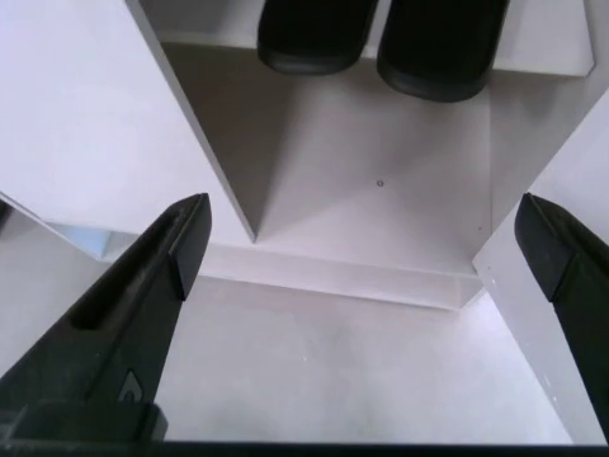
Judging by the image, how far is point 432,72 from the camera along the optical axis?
0.772 ft

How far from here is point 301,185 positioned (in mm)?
496

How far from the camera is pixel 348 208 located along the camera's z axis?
47.9 cm

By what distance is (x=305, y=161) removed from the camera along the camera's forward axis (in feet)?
1.656

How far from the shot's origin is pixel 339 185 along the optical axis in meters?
0.489

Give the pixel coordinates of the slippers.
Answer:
[429,48]

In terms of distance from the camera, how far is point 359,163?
1.624 ft

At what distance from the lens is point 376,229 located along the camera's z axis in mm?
469

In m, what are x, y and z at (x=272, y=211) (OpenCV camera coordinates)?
(-0.037, -0.020, 0.491)

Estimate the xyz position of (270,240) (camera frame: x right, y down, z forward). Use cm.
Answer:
(-3.8, 1.4, 48.5)

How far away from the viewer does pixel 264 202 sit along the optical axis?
0.495 metres
